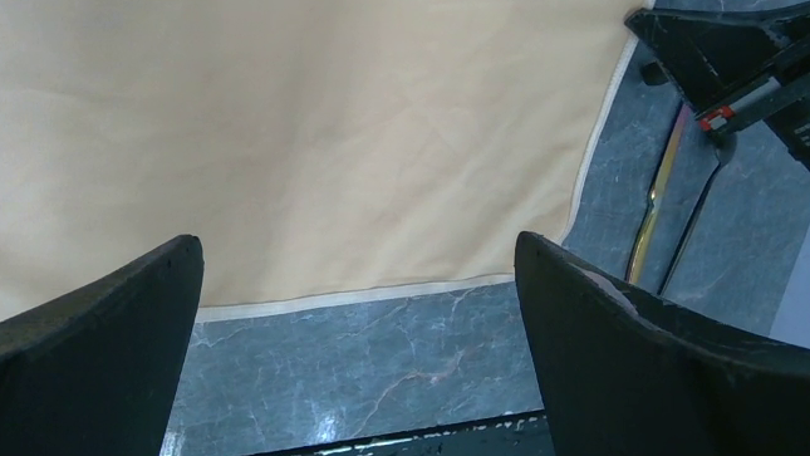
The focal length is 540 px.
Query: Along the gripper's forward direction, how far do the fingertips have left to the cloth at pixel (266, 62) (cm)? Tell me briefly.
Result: Approximately 14.9 centimeters.
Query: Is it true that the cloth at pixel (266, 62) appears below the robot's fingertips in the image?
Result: No.
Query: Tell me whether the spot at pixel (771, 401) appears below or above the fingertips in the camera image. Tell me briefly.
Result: In the camera image, the spot at pixel (771, 401) is below the fingertips.
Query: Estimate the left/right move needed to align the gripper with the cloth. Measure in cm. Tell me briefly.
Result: 4.8 centimeters left.
